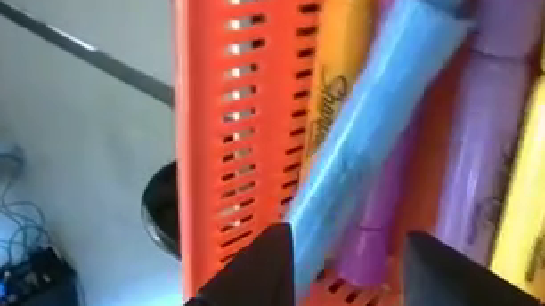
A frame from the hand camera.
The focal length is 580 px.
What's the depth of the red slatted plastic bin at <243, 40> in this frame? Its depth is about 0.154 m.
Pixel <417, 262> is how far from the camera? Maybe 0.092 m.
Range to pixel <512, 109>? Approximately 0.137 m.
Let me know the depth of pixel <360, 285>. 0.195 m or so.
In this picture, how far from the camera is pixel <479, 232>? About 0.156 m from the camera.
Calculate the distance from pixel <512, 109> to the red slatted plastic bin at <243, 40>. They're about 0.071 m apart.
